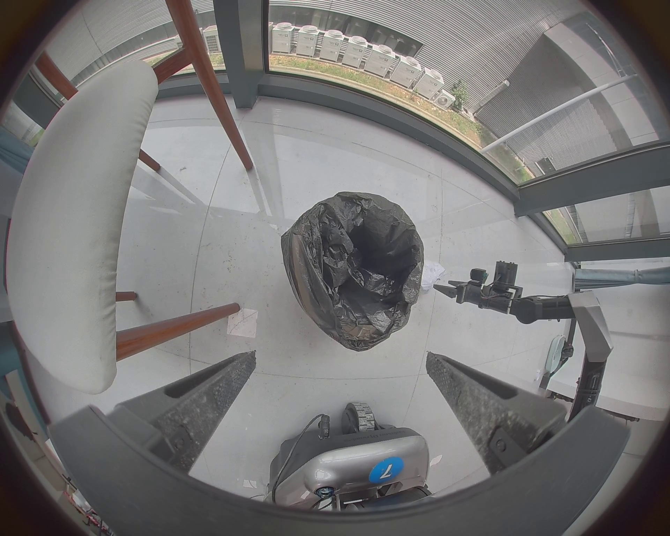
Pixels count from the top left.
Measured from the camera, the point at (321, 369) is 518 millimeters away.
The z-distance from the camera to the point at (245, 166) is 459 millimeters.
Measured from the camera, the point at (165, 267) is 422 millimeters away.
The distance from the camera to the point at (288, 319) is 501 millimeters.
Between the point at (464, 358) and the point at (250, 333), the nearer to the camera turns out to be the point at (250, 333).
